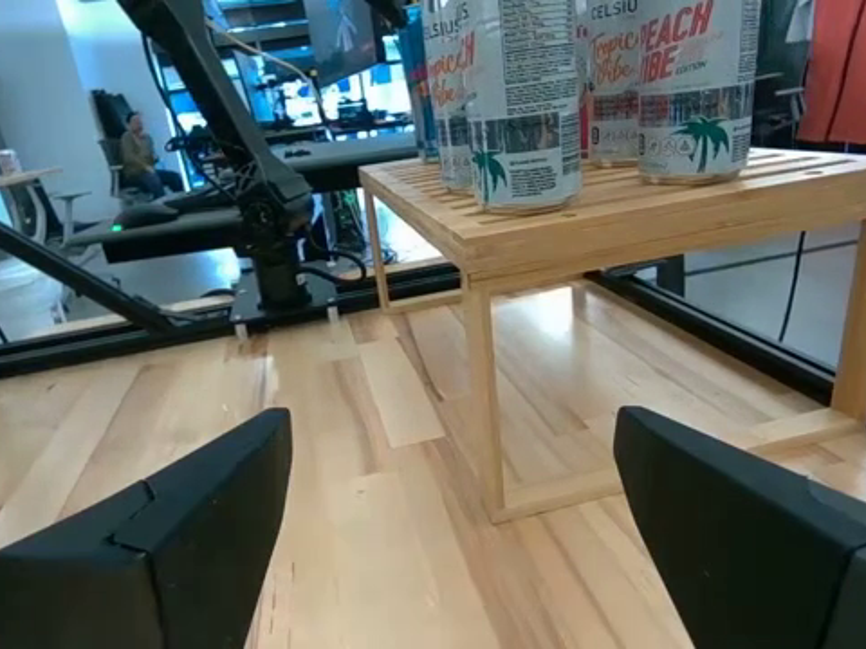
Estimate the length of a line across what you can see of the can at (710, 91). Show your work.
Physical span ≈ 5.4 cm
Endpoints: (641, 90), (751, 92)
Apparent span = sqrt((751 - 641)^2 + (92 - 90)^2) = 110 px
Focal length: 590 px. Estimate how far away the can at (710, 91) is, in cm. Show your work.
Depth = focal length * physical span / apparent span = 590 * 5.4 / 110 = 29.0 cm
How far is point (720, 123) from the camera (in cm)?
29.8
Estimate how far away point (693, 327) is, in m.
0.525
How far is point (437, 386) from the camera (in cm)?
50.0
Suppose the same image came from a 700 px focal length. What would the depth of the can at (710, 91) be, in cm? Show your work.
Depth = focal length * physical span / apparent span = 700 * 5.4 / 110 = 34.4 cm
